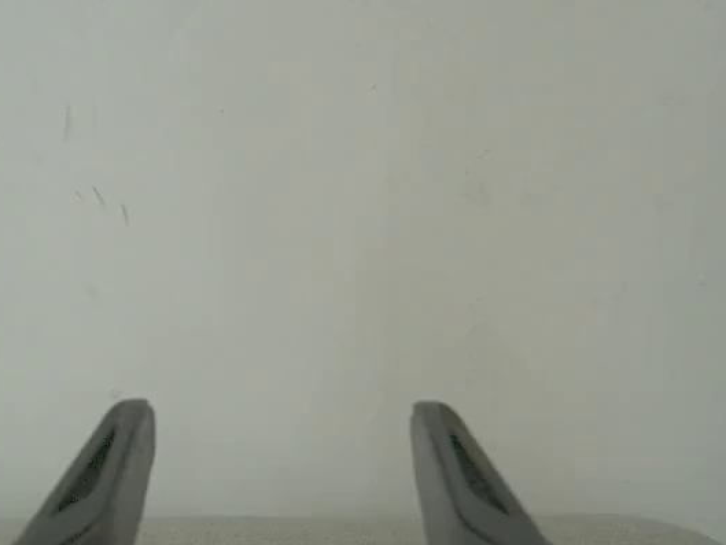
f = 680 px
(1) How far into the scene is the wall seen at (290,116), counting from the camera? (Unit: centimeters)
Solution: 49.3 cm
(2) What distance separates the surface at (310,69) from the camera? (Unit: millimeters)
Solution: 486 mm
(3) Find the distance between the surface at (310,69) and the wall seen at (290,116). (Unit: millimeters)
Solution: 35 mm
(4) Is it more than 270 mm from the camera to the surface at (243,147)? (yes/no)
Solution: yes
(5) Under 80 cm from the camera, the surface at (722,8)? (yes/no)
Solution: yes
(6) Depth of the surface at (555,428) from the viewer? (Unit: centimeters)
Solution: 57.2 cm
